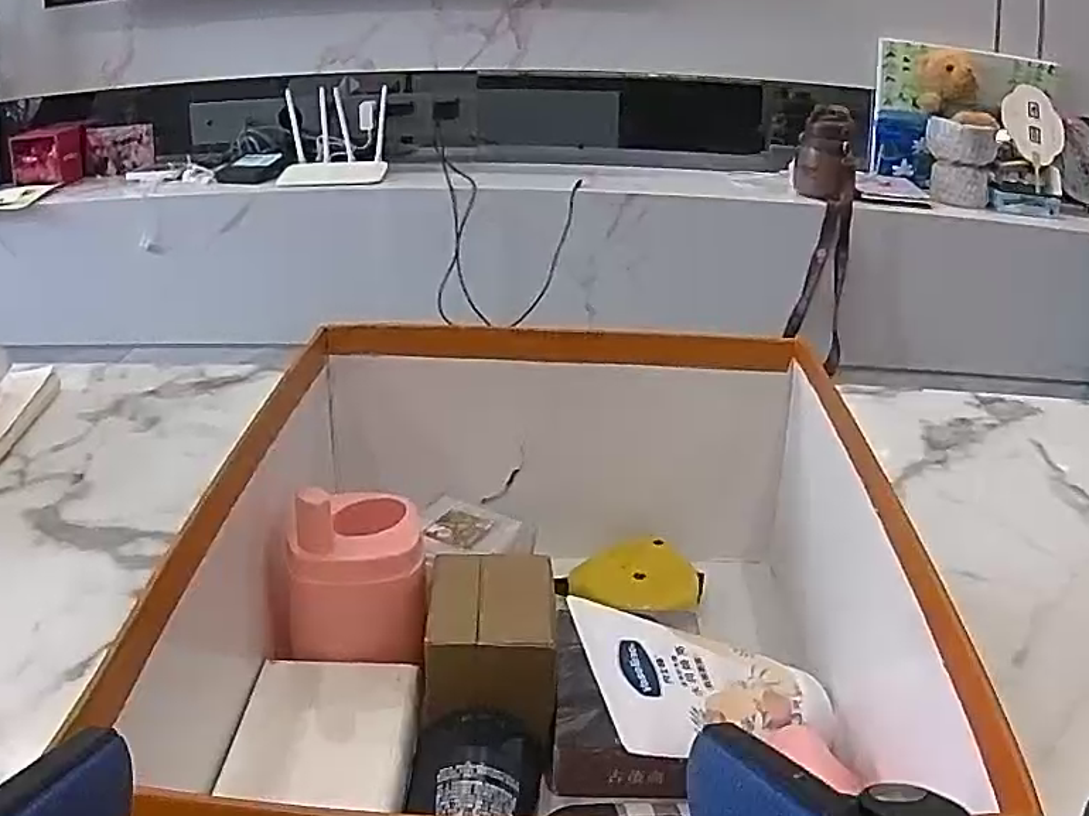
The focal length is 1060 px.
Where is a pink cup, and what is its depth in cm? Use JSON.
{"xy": [352, 570], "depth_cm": 37.1}
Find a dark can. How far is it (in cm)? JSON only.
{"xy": [471, 761], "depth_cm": 33.1}
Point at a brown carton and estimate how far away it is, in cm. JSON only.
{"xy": [487, 628], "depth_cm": 34.8}
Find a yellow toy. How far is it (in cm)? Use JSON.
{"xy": [637, 574], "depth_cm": 44.5}
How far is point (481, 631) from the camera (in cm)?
34.6
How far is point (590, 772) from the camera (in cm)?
29.9
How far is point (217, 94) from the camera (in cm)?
202.9
